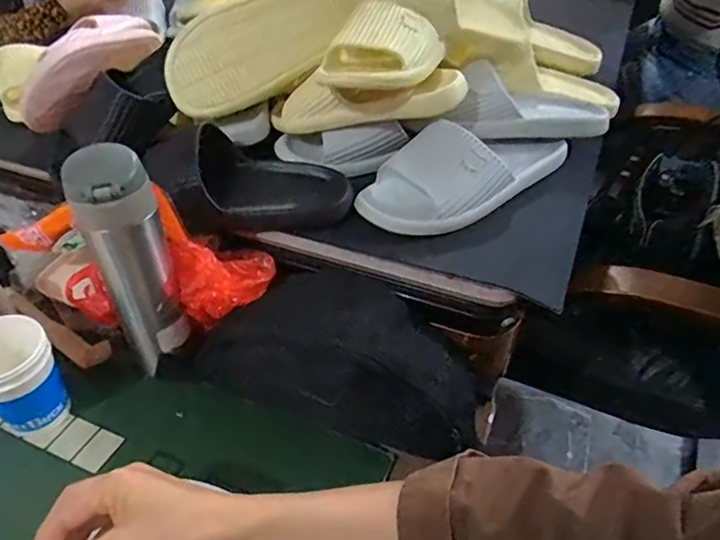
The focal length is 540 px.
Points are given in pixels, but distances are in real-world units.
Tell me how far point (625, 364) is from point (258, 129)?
2.207 ft

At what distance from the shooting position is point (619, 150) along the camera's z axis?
3.975 ft

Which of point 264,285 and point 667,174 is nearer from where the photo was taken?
point 264,285

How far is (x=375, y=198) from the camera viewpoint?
59.5 cm

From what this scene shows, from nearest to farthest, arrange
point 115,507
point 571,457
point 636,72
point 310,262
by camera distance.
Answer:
point 115,507
point 310,262
point 636,72
point 571,457

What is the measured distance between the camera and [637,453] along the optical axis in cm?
127.9

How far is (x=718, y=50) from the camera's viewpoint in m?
1.14

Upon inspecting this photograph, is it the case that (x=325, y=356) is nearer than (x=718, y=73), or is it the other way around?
(x=325, y=356)

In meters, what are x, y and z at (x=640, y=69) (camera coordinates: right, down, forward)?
(0.580, -0.414, 1.131)

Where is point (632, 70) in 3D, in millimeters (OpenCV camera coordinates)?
(558, -407, 1117)

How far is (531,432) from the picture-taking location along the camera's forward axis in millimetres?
1310

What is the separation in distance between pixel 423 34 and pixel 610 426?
1075 mm

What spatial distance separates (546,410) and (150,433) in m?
1.06

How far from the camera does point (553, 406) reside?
1314 mm

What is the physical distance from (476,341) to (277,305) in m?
0.20

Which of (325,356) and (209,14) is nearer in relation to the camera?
(325,356)

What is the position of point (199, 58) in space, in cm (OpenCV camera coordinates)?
(-18.5, -24.4, 63.1)

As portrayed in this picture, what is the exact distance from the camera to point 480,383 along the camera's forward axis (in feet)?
1.78

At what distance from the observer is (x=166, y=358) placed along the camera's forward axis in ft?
1.75

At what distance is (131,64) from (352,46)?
32.5 cm

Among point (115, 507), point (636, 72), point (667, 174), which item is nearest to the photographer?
point (115, 507)

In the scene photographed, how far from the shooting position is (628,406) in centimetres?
93.7

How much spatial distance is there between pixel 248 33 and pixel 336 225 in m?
0.25
